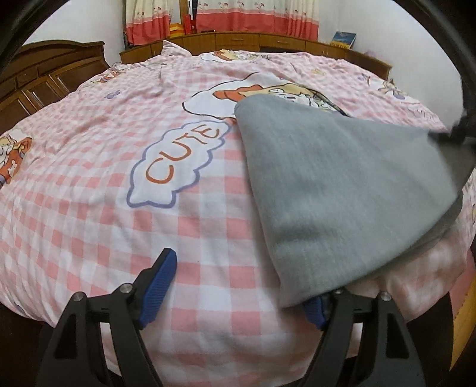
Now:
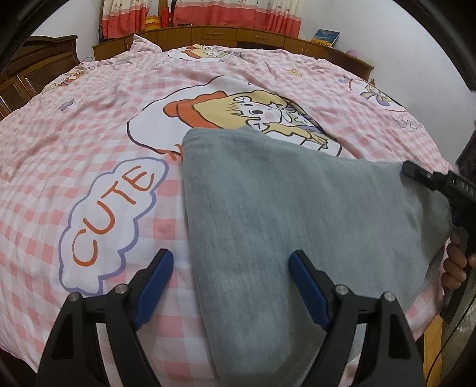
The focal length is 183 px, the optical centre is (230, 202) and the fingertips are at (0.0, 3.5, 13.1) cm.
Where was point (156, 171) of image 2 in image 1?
[220, 128]
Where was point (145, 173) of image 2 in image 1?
[211, 128]
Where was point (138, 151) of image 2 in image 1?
[200, 118]
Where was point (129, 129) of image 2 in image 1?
[185, 107]
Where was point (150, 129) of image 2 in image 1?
[205, 105]
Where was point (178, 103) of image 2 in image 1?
[224, 91]
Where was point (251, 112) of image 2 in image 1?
[286, 98]
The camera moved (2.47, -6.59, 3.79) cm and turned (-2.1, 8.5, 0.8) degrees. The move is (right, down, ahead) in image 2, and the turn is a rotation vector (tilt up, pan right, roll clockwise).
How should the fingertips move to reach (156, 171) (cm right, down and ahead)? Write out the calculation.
Same point in image 1: (220, 128)
Lens distortion: too large to triangulate
Depth by eye ≈ 15.4 cm
Right of the camera ≈ -6.7 cm
Down from the camera ≈ -2.8 cm
Offset = (right, down, depth) − fingertips = (-6.7, -2.8, 15.4) − (0.0, 3.5, 13.1) = (-6.7, -6.3, 2.3) cm
If I closed now, would that point be between the fingertips? no
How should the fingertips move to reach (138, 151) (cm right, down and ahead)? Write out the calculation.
Same point in image 1: (200, 118)
Lens distortion: too large to triangulate
Depth by eye ≈ 17.5 cm
Right of the camera ≈ -9.9 cm
Down from the camera ≈ -5.5 cm
Offset = (right, down, depth) − fingertips = (-9.9, -5.5, 17.5) − (0.0, 3.5, 13.1) = (-9.9, -9.0, 4.4) cm
If I closed now, would that point be between the fingertips? no
